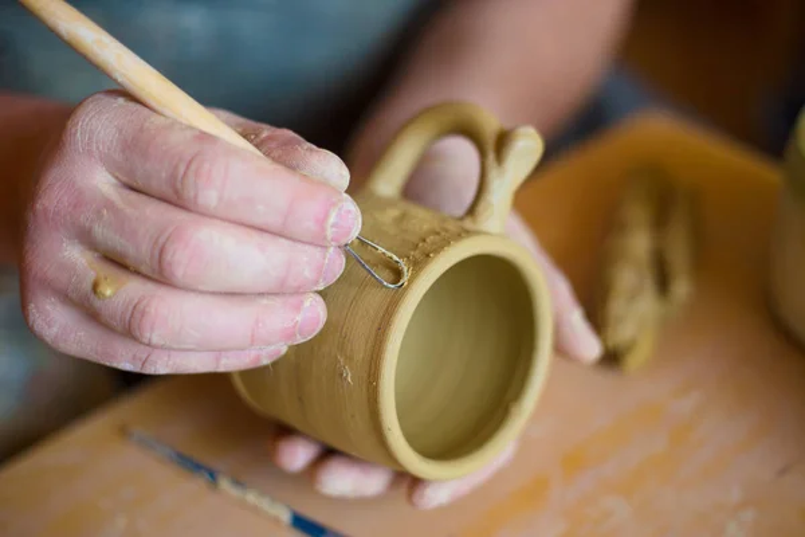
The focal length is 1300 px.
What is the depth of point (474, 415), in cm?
43.8
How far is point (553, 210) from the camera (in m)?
0.58
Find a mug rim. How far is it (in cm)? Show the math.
Position in the image: (531, 373)
Edge pixels: (424, 478), (510, 239)
Size in the image = sqrt((510 - 424)^2 + (478 - 239)^2) = 254 px
Real size: about 7.9 cm
Distance = focal length * real size / size in the image = 1300 * 7.9 / 254 = 40.4 cm
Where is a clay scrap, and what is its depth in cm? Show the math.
Position in the image: (644, 266)
Edge pixels: (625, 371), (663, 175)
Size in the image = sqrt((663 - 625)^2 + (371 - 175)^2) = 200 px
Real size: about 8.0 cm
Distance = focal length * real size / size in the image = 1300 * 8.0 / 200 = 52.0 cm
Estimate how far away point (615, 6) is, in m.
0.63
